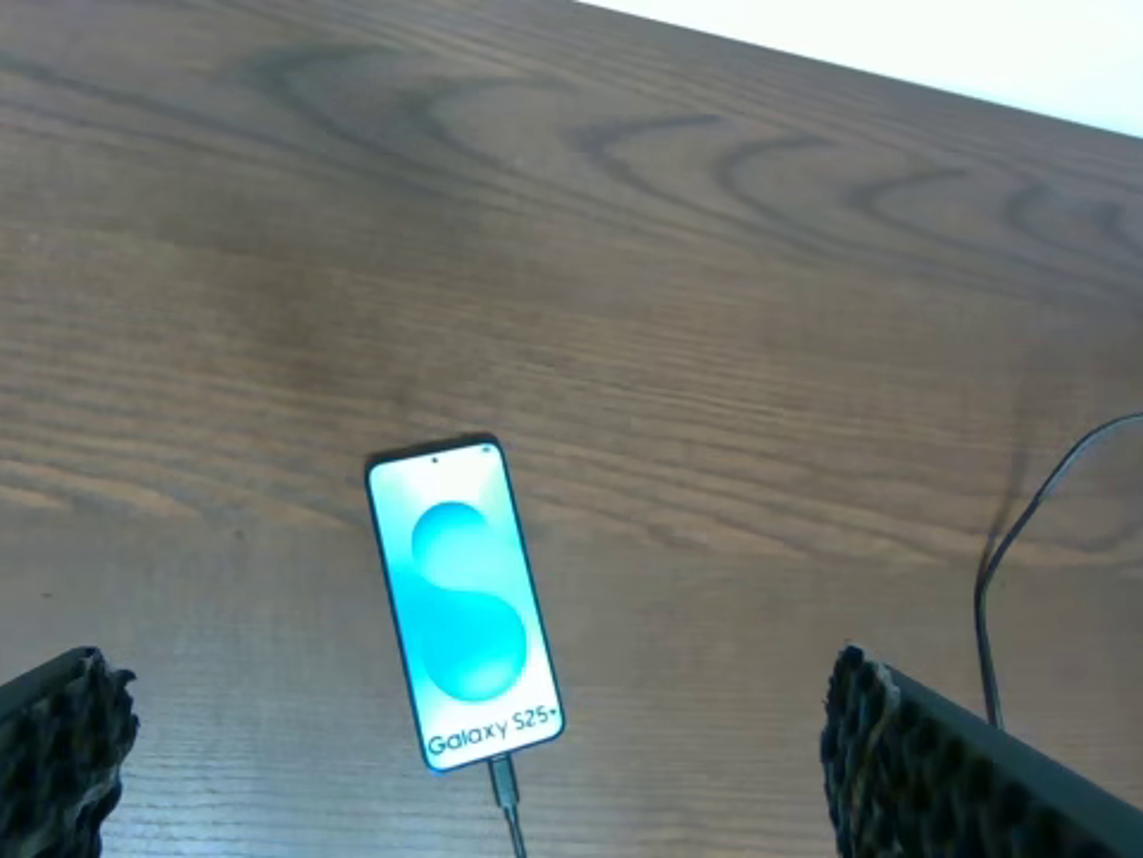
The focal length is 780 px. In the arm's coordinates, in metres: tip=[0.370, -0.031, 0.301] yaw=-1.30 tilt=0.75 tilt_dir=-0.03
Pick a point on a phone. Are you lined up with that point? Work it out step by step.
Phone: at (482, 680)
Where the gripper would land, going straight down: (319, 645)
Error right in the picture ≈ 0.082 m
Error up in the picture ≈ -0.016 m
Picture right, in the arm's axes = (cos(yaw), sin(yaw)) = (cos(-1.30), sin(-1.30)) = (0.267, -0.964)
Picture up, in the arm's axes = (-sin(yaw), cos(yaw)) = (0.964, 0.267)
Move = error right × picture right + error up × picture up = 0.082 × (0.267, -0.964) + (-0.016) × (0.964, 0.267) = (0.006, -0.083) m
Target = tip + move = (0.370, -0.031) + (0.006, -0.083) = (0.376, -0.114) m
Length of the move = √(0.006² + (-0.083)²) = 0.083 m
Lined up (within 0.02 m)? 0.083 ≥ 0.02, so no
